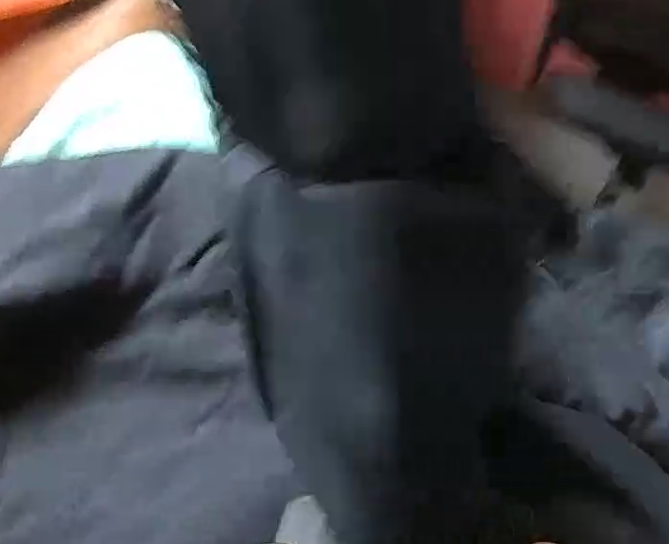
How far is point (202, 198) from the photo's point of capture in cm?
36.2

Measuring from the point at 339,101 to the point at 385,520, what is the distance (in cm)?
5.0

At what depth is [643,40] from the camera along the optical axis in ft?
3.919

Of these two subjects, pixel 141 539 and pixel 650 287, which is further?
pixel 650 287

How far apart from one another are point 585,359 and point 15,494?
0.315 meters

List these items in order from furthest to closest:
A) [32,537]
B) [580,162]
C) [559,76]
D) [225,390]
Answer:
[580,162], [559,76], [225,390], [32,537]

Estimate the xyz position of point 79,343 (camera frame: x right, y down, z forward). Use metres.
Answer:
(-0.126, 0.034, 0.270)

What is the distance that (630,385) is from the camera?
1.025 ft

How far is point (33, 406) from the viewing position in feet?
0.814

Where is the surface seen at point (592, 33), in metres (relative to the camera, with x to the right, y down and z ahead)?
(0.602, -0.582, 1.237)

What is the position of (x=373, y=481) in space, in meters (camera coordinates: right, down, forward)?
(0.004, 0.025, 0.068)

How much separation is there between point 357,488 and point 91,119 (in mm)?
411

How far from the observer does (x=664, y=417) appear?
29.7 centimetres

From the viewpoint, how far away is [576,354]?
0.332 metres

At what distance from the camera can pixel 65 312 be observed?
265 millimetres

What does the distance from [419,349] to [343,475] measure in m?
0.020

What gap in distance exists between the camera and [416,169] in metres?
0.066

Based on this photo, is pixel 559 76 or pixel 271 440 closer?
pixel 271 440

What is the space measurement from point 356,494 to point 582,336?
30.6 cm

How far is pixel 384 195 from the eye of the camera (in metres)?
0.063

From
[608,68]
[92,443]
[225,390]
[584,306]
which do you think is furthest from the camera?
[608,68]

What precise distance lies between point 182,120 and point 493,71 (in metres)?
1.331

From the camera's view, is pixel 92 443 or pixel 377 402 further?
pixel 92 443
